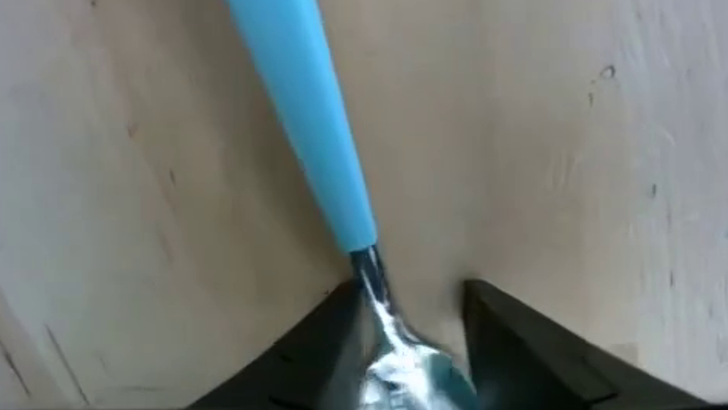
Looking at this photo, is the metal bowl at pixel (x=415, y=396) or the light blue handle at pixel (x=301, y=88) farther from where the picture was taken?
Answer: The metal bowl
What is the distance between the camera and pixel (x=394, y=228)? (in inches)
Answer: 4 inches
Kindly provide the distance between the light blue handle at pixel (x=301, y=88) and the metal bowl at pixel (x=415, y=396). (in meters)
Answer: 0.07 meters
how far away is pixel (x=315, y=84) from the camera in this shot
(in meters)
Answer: 0.09 meters
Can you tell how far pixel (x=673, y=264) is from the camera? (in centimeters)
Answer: 11 centimeters
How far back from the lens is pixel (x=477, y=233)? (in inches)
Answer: 4 inches
